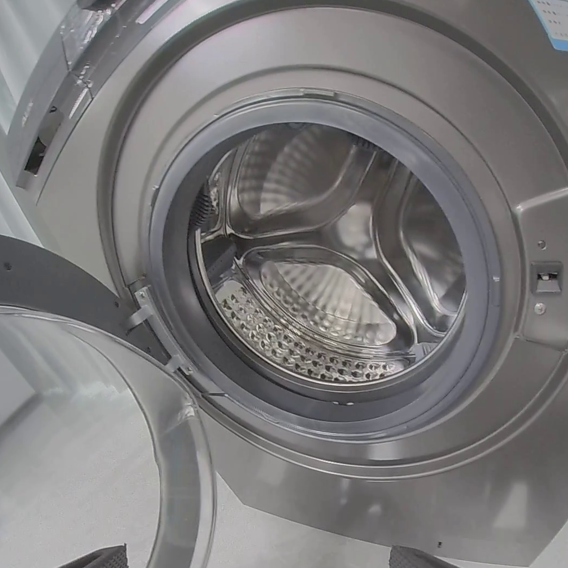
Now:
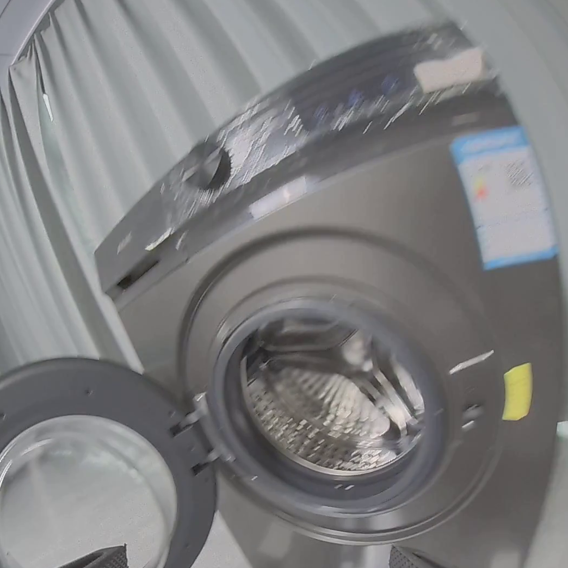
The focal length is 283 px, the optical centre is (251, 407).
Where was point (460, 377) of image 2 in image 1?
[527, 222]
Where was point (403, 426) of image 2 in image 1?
[416, 330]
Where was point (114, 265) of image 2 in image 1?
[20, 145]
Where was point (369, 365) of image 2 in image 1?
[374, 251]
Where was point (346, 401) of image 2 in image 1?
[344, 302]
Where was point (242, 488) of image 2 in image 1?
[215, 411]
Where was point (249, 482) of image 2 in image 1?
[219, 401]
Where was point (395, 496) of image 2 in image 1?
[419, 415]
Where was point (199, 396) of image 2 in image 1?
[143, 289]
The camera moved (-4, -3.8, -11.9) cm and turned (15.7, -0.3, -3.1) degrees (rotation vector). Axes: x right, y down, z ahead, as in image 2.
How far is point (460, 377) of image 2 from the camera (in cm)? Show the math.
Same point in image 1: (527, 222)
Lens distortion: too large to triangulate
Depth by eye ~ 24.8 cm
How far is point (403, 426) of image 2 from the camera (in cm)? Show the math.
Same point in image 1: (416, 330)
Lens distortion: too large to triangulate
Depth by eye ~ 59.6 cm
